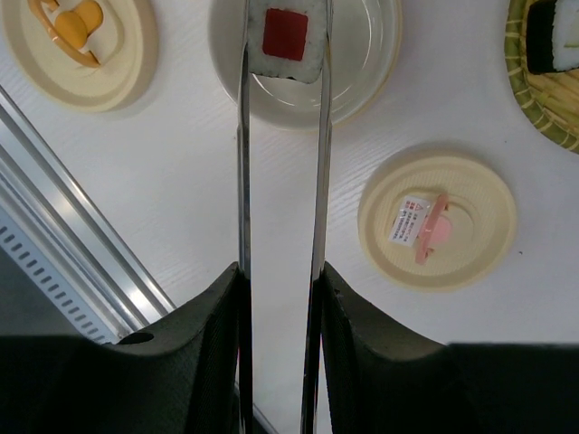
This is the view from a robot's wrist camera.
Looking at this photo, would you say the bamboo tray located at 530,99 is nearer to the camera than the rail located at 90,208? Reply YES or NO.

YES.

How far would I have to move to get from the rail located at 90,208 to the bamboo tray located at 530,99 in a straight line? (Unit: m)

0.366 m.

Determine whether the point at 575,243 is located at a distance greater than 0.1 m from the camera. Reply YES or NO.

YES.

Looking at this photo, is the point at 542,367 or the point at 128,250 farther from where the picture was taken?

The point at 128,250.

From the camera's point of view, which is nearer: the point at 25,169 or the point at 362,20?

The point at 362,20.

How far does the point at 255,173 lie from the point of view of this shot? (Unit: m)

0.295 m.

Depth estimate for the point at 214,398, please. (Unit: m)

0.084 m.

From the point at 128,250, how far is the point at 255,173? (Unit: m)

0.158 m.

